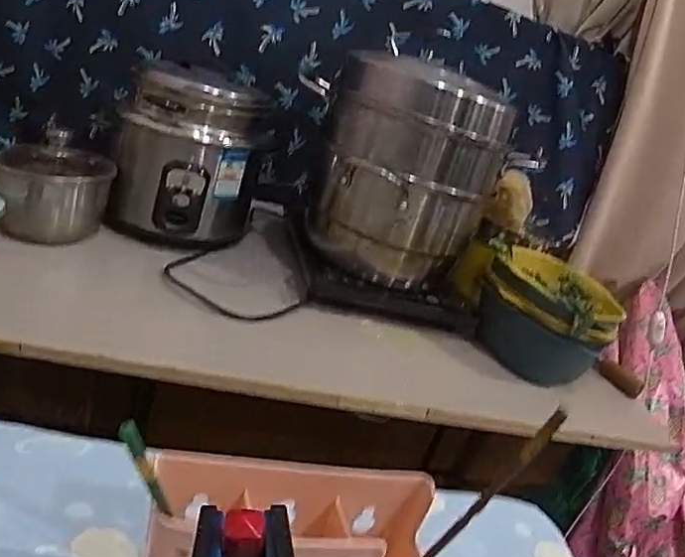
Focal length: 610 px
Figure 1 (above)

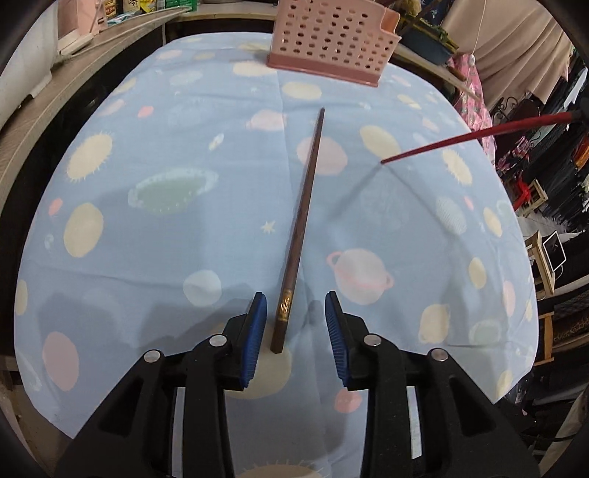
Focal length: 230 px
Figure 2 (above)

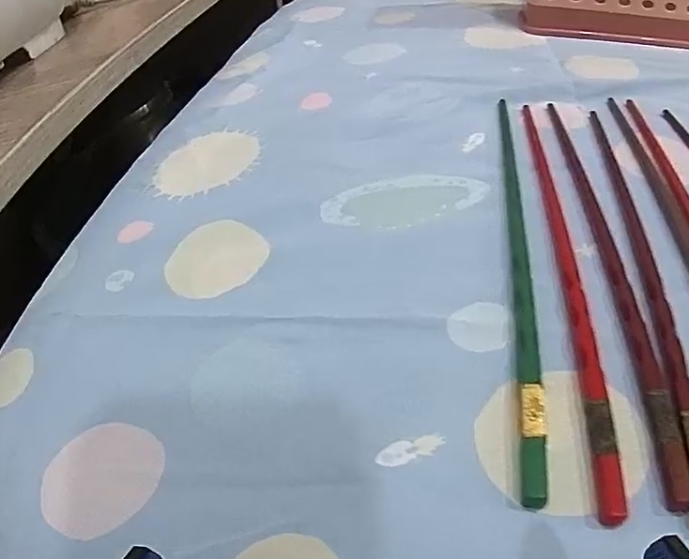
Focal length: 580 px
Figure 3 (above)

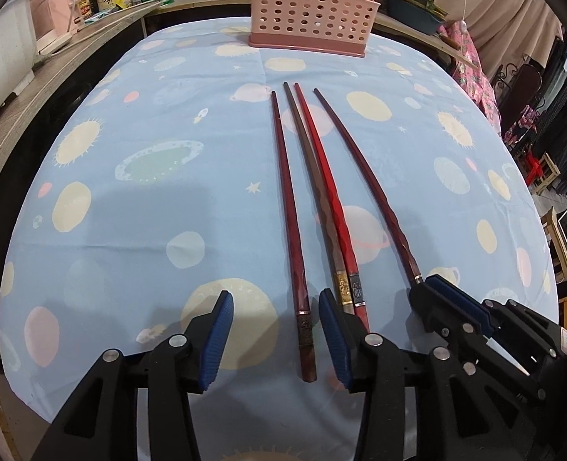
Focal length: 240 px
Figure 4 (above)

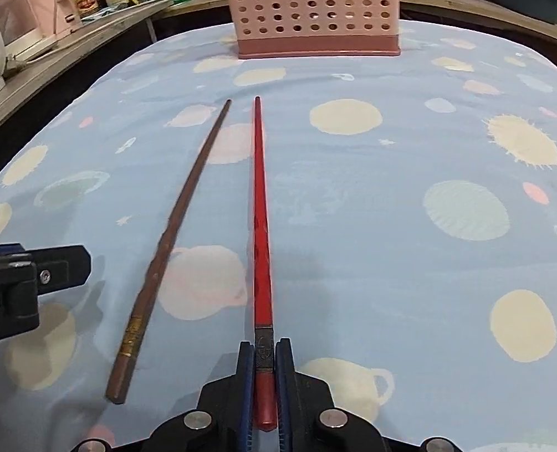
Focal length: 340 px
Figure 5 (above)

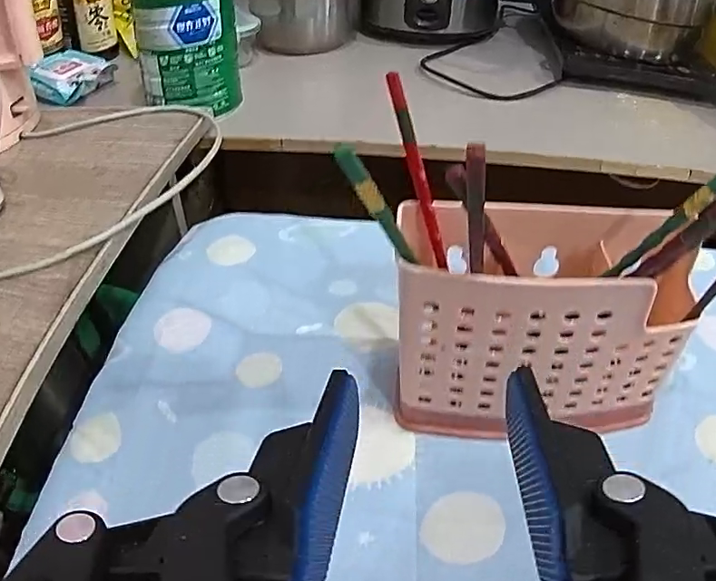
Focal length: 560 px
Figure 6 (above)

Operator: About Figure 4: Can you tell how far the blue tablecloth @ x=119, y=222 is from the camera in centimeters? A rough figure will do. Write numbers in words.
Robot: fourteen centimetres
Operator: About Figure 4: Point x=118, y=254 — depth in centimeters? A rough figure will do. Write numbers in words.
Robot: thirteen centimetres
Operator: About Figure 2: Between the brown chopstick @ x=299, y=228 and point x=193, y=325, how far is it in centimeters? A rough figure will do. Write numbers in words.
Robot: ten centimetres
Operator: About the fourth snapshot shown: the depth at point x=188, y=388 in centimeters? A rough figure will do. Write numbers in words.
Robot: six centimetres
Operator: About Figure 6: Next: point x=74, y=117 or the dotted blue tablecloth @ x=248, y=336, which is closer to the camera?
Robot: the dotted blue tablecloth @ x=248, y=336
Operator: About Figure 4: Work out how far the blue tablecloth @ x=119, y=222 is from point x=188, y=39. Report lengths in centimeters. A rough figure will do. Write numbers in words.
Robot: thirty-five centimetres
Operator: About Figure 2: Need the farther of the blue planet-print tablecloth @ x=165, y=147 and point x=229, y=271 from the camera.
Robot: the blue planet-print tablecloth @ x=165, y=147
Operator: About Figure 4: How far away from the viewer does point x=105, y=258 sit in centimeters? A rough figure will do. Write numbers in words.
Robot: twelve centimetres
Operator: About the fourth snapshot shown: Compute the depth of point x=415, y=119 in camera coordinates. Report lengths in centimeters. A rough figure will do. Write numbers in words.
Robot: twenty-two centimetres
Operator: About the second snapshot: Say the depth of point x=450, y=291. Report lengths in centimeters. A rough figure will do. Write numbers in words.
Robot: seventeen centimetres
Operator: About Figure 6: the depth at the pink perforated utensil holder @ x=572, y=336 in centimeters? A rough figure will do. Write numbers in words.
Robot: twenty-nine centimetres
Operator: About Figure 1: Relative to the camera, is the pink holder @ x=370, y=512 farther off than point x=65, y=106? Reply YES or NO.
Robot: NO
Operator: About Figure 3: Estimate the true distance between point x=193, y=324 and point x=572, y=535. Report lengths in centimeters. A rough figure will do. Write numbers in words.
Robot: sixteen centimetres
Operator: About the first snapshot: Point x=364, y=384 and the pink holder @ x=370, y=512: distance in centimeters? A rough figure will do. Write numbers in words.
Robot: thirty-two centimetres
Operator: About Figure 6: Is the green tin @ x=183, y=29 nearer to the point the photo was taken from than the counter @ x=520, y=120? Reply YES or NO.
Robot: YES
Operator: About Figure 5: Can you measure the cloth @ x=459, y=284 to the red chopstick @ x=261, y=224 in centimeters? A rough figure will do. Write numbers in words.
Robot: ten centimetres
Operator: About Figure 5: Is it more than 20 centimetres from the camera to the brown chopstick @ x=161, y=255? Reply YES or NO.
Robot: NO
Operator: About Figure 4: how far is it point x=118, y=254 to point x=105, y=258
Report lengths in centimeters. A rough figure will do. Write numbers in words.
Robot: one centimetre
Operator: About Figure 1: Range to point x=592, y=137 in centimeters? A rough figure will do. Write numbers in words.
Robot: one hundred eighteen centimetres
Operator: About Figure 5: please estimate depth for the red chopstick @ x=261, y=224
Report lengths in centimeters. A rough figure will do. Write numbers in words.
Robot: seventeen centimetres
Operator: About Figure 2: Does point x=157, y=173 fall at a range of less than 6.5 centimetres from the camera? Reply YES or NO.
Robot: NO
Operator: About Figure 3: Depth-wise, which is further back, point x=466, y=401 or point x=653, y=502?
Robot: point x=466, y=401
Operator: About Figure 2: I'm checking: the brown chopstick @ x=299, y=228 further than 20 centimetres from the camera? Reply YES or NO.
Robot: NO
